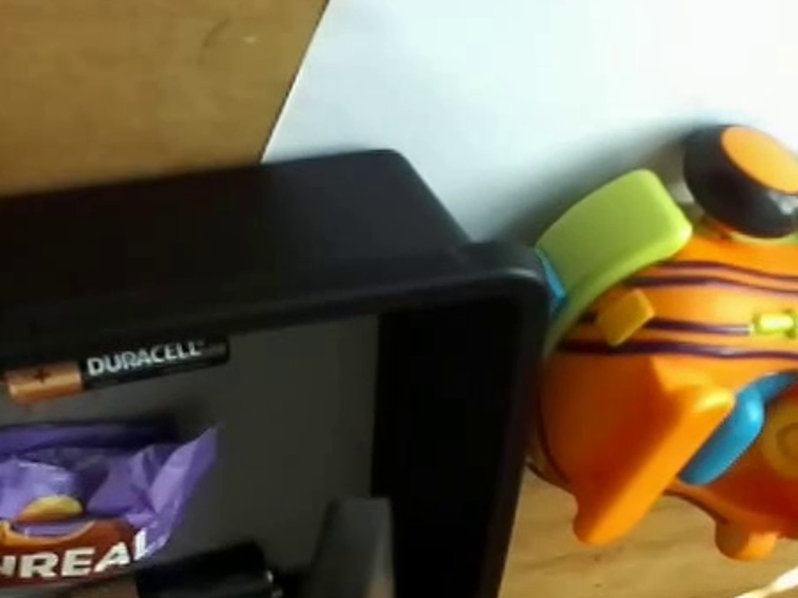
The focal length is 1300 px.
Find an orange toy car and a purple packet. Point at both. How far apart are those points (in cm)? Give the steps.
Orange toy car: pixel (765, 350), depth ~ 26.3 cm
Purple packet: pixel (27, 505), depth ~ 26.6 cm
Offset in the image plane ~ 15.4 cm
Depth offset = 26.6 - 26.3 = 0.3 cm
Distance = sqrt(offset in the image plane**2 + depth offset**2) = sqrt(15.4**2 + 0.3**2) = 15.4 cm
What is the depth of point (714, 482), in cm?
29.9
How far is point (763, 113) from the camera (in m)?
0.281
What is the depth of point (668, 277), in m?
0.260
